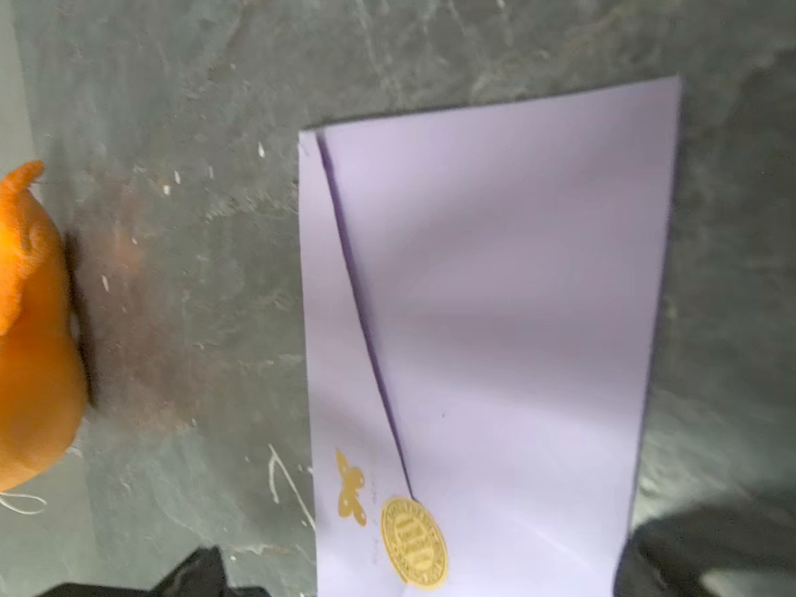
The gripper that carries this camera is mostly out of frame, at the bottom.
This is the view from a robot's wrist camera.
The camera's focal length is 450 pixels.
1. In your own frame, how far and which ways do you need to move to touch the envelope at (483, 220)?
You'd move 1.2 cm to the right, 5.9 cm up and 4.0 cm forward.
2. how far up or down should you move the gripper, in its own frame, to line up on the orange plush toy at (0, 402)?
The up/down move of the end effector in its own frame that lines it up with the orange plush toy at (0, 402) is 9.5 cm down.
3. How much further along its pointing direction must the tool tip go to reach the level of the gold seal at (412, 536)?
Roughly 3.2 cm.
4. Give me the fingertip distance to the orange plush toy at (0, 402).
34.9 cm away.
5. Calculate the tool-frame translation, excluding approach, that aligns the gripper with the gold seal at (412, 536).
In the end effector's frame, pointing the fingers straight at the gold seal at (412, 536) calls for a shift of 0.5 cm to the left and 3.0 cm down.
